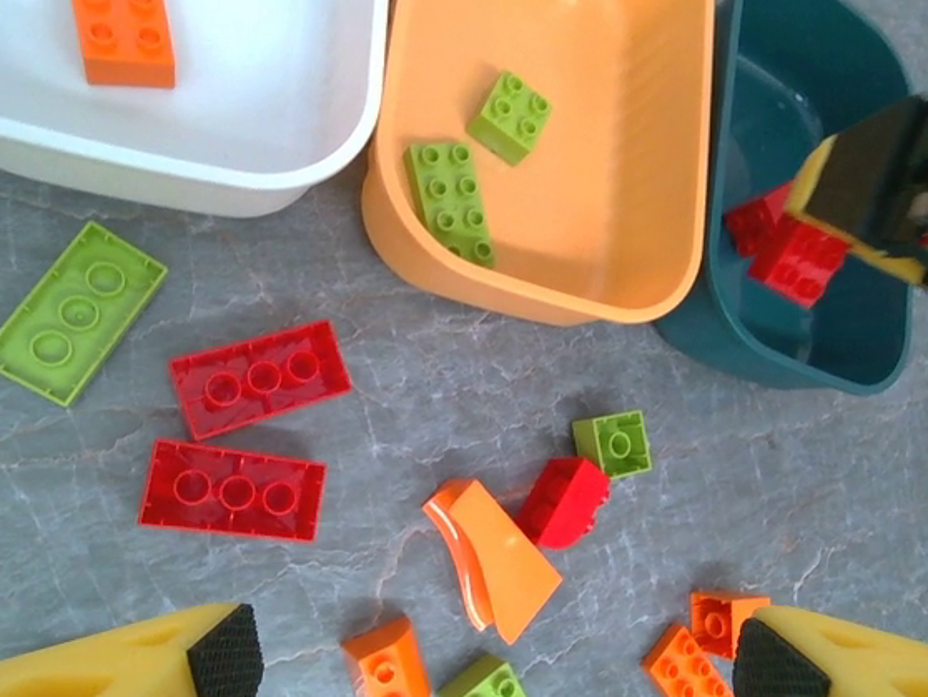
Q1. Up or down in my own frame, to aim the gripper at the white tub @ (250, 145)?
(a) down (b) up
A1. (b)

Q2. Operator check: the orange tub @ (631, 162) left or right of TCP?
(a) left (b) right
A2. (b)

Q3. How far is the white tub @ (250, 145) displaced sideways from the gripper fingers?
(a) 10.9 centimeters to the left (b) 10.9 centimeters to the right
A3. (a)

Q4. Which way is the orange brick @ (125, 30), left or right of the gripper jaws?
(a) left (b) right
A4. (a)

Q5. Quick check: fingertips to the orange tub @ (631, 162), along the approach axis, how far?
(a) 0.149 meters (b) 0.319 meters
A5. (b)

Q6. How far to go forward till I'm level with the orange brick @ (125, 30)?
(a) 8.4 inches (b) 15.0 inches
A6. (a)

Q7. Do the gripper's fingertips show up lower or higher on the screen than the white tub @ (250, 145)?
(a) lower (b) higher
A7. (a)

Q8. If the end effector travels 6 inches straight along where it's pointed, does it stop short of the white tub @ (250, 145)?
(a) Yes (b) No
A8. (a)

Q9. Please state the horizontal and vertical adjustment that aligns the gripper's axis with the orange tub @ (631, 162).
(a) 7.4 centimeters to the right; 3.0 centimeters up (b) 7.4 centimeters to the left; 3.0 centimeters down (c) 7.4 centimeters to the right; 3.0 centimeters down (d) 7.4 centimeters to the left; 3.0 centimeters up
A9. (a)

